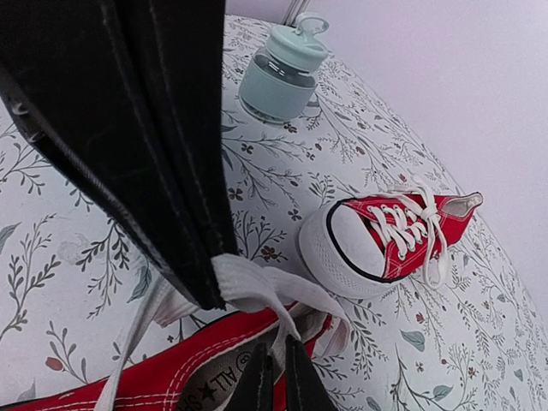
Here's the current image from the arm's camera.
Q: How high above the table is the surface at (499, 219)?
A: 2.6 centimeters.
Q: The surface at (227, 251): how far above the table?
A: 12.2 centimeters.
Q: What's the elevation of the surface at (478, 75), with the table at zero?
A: 17.5 centimeters.
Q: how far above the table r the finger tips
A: 8.2 centimeters.
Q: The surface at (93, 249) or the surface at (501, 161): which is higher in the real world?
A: The surface at (501, 161).
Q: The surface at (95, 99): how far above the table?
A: 15.2 centimeters.
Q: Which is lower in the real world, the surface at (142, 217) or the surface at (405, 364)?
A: The surface at (405, 364).
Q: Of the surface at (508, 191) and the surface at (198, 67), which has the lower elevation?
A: The surface at (508, 191).
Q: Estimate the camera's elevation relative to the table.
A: 17.9 centimeters.
